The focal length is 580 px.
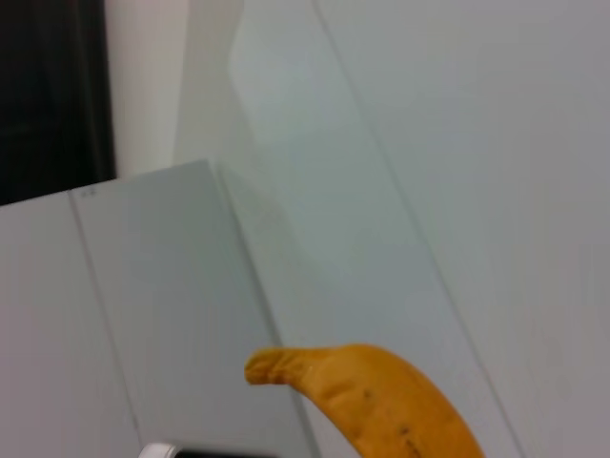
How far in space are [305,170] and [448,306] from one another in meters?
0.363

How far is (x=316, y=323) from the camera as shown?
1.092 m

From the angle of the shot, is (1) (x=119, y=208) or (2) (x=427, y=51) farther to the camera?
(1) (x=119, y=208)

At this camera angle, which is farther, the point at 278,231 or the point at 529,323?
the point at 278,231

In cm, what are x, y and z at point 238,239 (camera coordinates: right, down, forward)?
(-18.2, 1.9, 144.7)

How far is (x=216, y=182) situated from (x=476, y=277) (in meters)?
0.987

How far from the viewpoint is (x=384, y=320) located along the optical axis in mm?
830

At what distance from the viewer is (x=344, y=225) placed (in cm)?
86.2

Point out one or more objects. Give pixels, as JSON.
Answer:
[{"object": "banana", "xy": [381, 402]}]

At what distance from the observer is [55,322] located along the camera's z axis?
1343 mm

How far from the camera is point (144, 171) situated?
250.3 cm

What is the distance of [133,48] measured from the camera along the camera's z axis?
2069 mm

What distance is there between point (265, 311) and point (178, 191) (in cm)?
38.3

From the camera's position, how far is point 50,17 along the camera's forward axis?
2.806 m

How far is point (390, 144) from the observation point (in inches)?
27.29

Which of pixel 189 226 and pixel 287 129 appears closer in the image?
pixel 287 129

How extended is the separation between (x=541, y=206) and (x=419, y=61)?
7.89 inches

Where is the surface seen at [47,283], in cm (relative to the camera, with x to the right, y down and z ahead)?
(-62.1, 12.3, 136.8)
